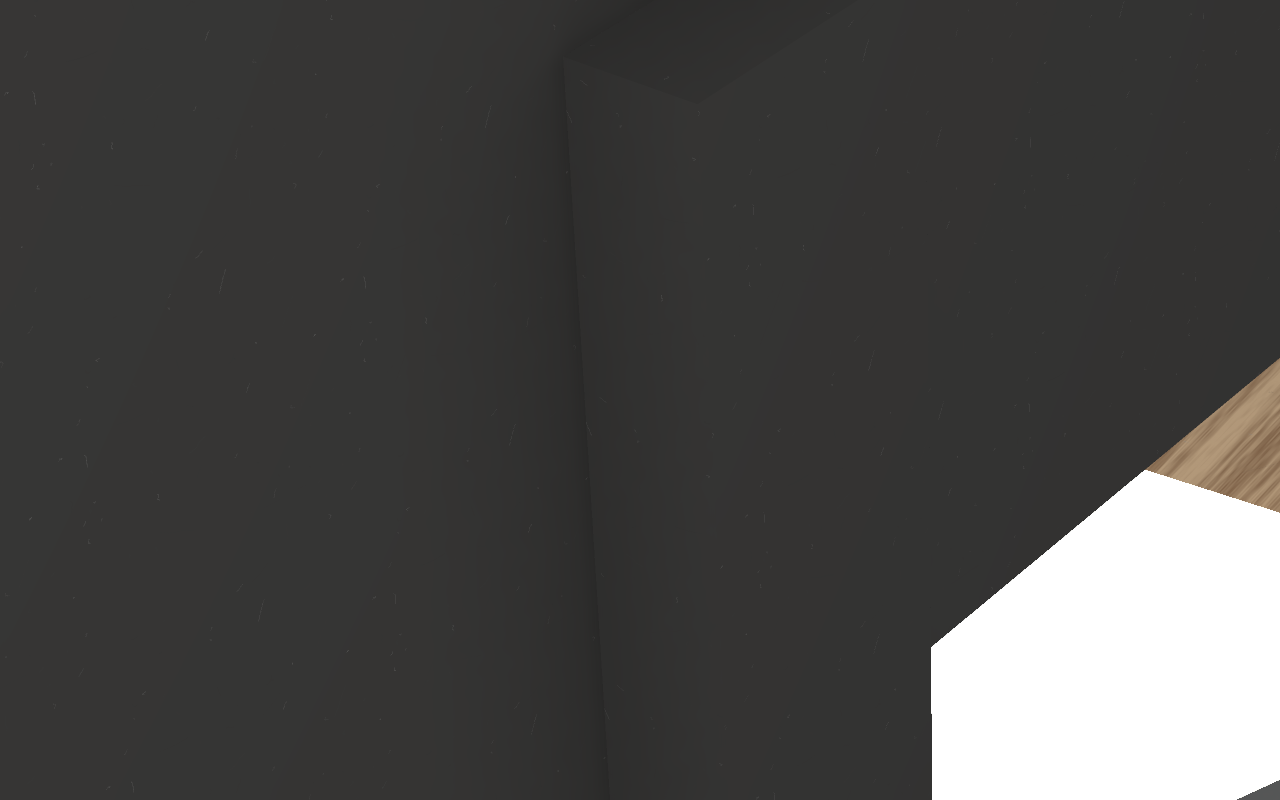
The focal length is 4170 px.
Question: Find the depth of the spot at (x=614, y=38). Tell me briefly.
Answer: Depth: 61.1 centimetres.

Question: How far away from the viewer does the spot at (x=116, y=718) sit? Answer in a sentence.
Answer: It's about 57.7 centimetres away.

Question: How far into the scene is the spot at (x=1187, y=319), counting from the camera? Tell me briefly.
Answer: Somewhere near 79.3 centimetres.

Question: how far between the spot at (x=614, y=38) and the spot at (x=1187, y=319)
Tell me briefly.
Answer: Somewhere around 21.5 centimetres.

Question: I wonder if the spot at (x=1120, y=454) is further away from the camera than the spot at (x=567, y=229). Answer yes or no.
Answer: Yes

